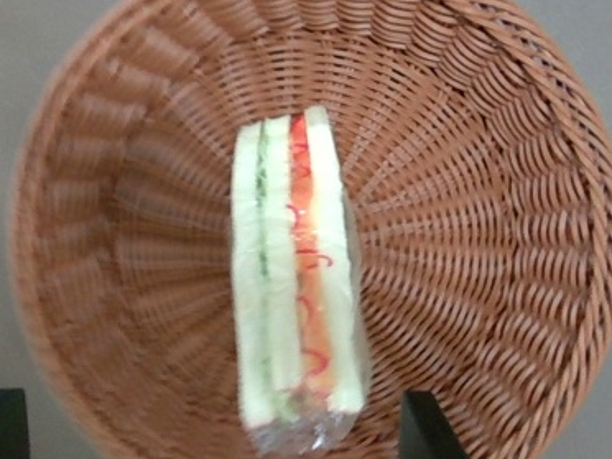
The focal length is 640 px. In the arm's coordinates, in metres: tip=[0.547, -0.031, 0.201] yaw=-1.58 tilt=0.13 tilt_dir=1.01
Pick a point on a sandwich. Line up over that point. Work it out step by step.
Sandwich: pixel (300, 277)
Spot straight below the gripper: (259, 304)
Offset right in the image ≈ 0.016 m
Offset up in the image ≈ 0.010 m
Image right, in the arm's axes = (cos(yaw), sin(yaw)) = (cos(-1.58), sin(-1.58)) = (-0.009, -1.000)
Image up, in the arm's axes = (-sin(yaw), cos(yaw)) = (1.000, -0.009)
Move = offset right × image right + offset up × image up = 0.016 × (-0.009, -1.000) + 0.010 × (1.000, -0.009) = (0.010, -0.016) m
New position = tip + move = (0.547, -0.031) + (0.010, -0.016) = (0.557, -0.047) m
Distance to move = √(0.010² + (-0.016)²) = 0.019 m
Lined up before the move (within 0.02 m)? 0.019 < 0.02, so yes
